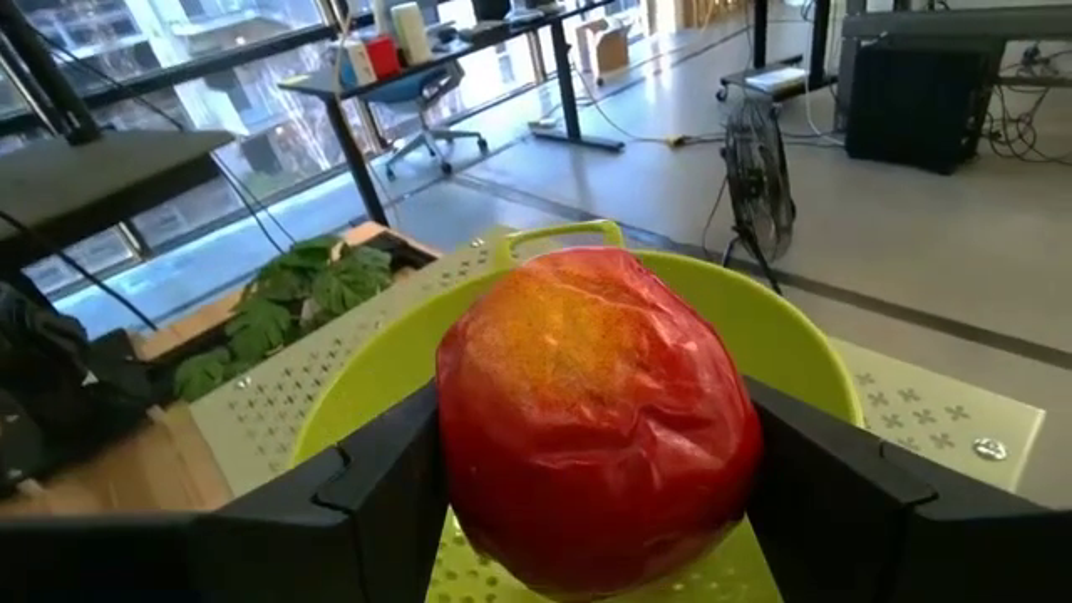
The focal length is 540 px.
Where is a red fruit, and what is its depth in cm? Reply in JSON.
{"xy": [600, 424], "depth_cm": 7.5}
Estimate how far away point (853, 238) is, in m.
2.04
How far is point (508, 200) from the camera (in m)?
2.92
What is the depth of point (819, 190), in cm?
237.5
